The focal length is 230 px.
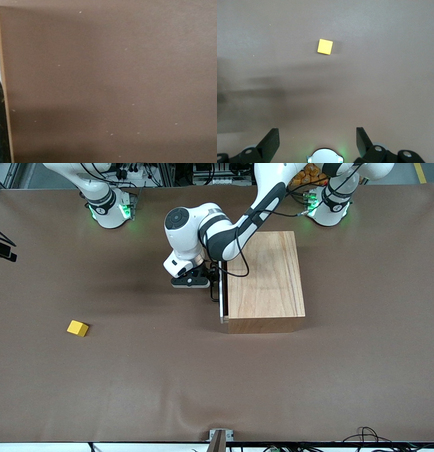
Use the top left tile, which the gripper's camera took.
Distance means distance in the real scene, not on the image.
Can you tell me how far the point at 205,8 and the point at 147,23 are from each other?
0.221 feet

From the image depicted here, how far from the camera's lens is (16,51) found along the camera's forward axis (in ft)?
0.927

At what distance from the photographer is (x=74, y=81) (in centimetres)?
28.3

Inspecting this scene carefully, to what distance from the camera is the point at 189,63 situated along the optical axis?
28.1 centimetres

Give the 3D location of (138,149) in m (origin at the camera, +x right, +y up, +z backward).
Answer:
(0.036, -0.084, -0.286)

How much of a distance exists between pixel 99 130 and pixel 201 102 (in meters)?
0.125

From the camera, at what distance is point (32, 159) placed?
0.942ft

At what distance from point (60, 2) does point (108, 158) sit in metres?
0.201

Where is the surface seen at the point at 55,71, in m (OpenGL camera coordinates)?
(-0.067, 0.012, -0.283)

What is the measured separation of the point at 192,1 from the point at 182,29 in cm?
3.2

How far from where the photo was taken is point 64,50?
11.10 inches

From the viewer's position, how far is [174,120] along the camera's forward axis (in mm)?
284

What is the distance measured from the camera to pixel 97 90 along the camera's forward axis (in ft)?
0.930

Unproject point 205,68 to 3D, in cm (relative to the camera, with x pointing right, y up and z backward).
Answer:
(11.2, 1.5, -28.1)

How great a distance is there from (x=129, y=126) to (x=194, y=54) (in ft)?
0.372

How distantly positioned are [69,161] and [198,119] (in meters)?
0.164

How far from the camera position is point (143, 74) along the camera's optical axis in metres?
0.282

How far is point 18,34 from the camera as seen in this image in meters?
0.282
